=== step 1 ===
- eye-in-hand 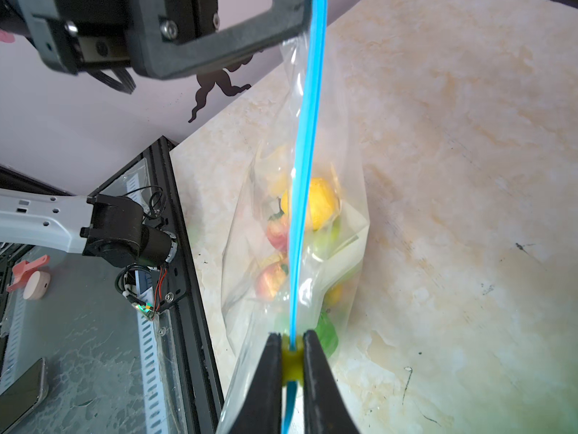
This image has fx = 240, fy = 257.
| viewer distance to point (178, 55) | 11.2 cm. |
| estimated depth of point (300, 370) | 8.5 cm. |
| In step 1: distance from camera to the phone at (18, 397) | 47.7 cm. |
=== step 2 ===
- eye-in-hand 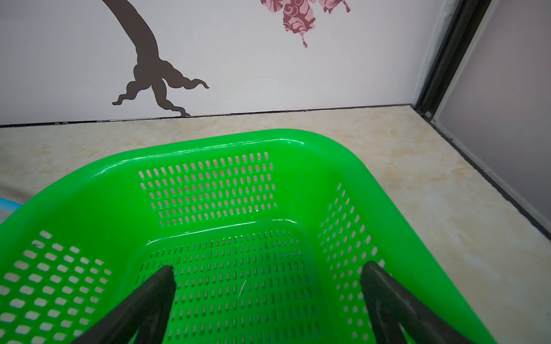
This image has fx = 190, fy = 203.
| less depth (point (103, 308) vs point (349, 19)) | Point (103, 308). |
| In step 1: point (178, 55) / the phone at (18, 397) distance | 69.9 cm. |
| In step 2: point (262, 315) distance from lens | 16.1 cm. |
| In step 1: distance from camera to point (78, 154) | 58.7 cm. |
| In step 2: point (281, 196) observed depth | 20.6 cm. |
